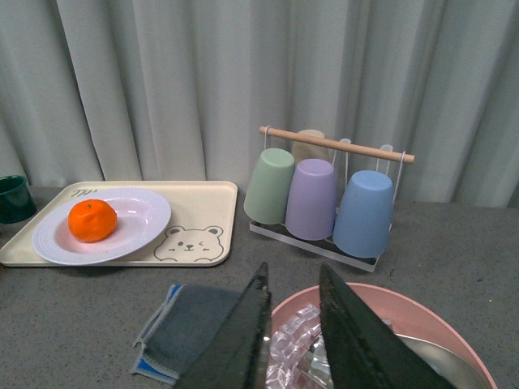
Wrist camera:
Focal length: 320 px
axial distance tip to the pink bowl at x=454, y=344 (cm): 11
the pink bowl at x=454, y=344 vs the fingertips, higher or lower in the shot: lower
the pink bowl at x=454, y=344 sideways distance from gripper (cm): right: 17
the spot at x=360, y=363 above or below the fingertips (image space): below
